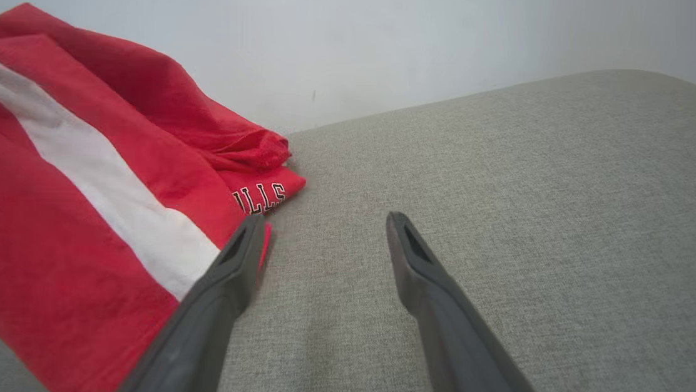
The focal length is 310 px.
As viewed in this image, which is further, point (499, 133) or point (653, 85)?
point (653, 85)

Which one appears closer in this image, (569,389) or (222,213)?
(569,389)

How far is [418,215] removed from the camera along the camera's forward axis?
0.214 meters

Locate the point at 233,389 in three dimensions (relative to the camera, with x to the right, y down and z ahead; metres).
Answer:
(-0.057, 0.097, 0.151)

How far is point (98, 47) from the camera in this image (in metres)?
0.193

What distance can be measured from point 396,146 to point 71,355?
0.268 m

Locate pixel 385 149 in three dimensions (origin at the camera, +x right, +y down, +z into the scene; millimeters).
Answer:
(36, -45, 297)

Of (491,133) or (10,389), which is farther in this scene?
(491,133)

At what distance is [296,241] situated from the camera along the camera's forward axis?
0.712 ft

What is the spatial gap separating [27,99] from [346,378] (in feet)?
0.757

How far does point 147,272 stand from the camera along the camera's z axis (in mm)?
157

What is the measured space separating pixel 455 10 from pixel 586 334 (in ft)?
1.528

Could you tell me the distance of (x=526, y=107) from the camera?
0.319 m

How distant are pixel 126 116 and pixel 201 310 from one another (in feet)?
0.560

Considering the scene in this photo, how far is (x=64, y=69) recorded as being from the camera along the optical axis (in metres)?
0.172

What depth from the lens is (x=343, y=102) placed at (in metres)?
0.536

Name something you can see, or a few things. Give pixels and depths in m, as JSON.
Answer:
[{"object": "black lettering", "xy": [258, 198], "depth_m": 0.231}]

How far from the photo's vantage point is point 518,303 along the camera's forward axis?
6.14 inches
